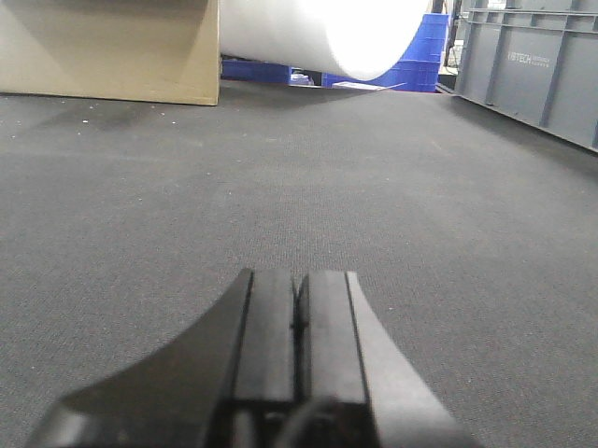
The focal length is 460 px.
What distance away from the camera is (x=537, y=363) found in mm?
307

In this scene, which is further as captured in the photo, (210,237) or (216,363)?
(210,237)

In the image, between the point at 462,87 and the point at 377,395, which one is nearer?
the point at 377,395

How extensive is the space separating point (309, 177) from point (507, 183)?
27.5cm

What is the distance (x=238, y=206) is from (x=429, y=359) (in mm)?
270

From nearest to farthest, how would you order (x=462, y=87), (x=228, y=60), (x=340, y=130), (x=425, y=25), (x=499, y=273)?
1. (x=499, y=273)
2. (x=340, y=130)
3. (x=462, y=87)
4. (x=228, y=60)
5. (x=425, y=25)

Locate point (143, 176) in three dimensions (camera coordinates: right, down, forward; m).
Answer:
(-0.180, -0.034, 0.576)

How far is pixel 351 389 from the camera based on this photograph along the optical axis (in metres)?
0.07

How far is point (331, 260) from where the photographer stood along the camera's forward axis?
0.41 m

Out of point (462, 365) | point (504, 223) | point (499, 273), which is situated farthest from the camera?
point (504, 223)

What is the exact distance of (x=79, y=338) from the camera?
0.30 meters

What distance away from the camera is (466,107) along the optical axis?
1109 millimetres

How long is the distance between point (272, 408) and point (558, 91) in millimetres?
987

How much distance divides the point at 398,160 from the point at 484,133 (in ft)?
0.94

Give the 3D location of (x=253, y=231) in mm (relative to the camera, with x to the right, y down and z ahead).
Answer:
(-34, 28, 455)

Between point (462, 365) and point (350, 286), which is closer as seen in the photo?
point (350, 286)

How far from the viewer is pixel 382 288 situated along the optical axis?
1.231 ft

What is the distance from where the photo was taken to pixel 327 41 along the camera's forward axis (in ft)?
3.31

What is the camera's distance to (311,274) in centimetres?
10.6

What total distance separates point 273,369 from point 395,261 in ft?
1.16

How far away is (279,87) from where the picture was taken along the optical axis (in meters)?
1.24

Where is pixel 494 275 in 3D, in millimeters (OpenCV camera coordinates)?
(180, 63, 408)

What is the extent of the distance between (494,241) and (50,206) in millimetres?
455
